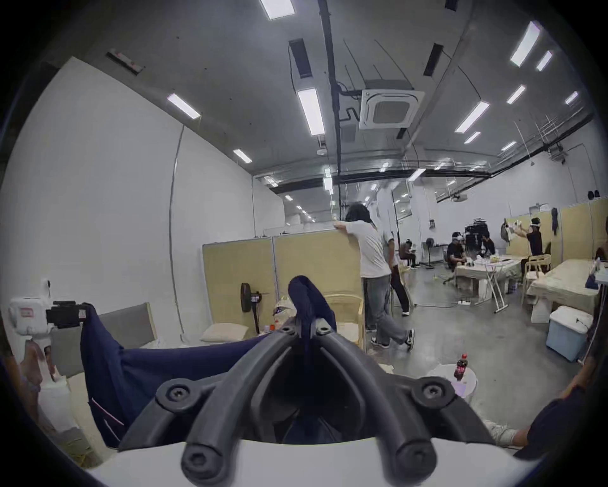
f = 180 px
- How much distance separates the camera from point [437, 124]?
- 378.4 centimeters.
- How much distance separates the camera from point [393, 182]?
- 661.6 centimeters.
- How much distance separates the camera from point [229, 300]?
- 210.5 centimeters.
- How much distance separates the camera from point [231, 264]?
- 212.4 centimeters.
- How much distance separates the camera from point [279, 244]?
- 207.2 centimeters.
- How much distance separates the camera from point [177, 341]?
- 150.2 centimeters.
